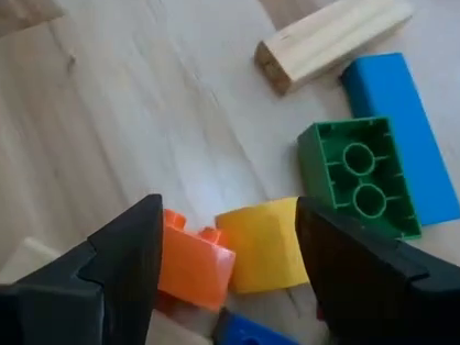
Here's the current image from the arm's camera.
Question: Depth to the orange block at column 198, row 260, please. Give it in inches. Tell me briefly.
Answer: About 4.4 inches.

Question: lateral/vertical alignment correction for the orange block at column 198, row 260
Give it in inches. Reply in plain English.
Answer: 0.4 inches left and 0.7 inches down in the end effector's frame.

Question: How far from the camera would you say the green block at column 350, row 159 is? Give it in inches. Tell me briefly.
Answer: Maybe 5.6 inches.

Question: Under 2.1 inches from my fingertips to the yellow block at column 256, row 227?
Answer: Yes

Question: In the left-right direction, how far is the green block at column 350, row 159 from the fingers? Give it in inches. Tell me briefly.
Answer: From here, 2.0 inches right.

